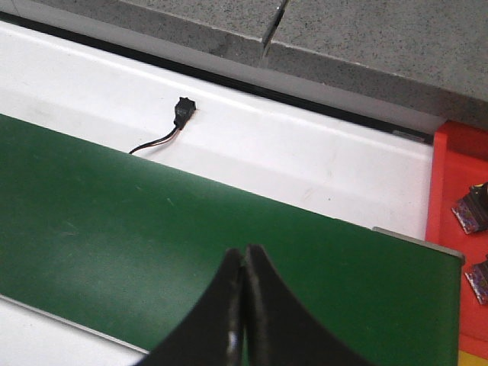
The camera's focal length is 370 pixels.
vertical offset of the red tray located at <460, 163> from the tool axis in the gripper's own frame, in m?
0.07 metres down
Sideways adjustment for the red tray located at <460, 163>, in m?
0.25 metres right
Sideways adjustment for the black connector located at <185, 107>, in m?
0.07 metres left
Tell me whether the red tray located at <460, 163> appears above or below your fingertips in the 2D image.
above
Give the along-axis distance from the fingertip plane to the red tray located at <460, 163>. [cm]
~31 centimetres
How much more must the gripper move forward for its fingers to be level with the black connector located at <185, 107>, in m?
~0.36 metres
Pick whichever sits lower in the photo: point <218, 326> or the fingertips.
point <218, 326>
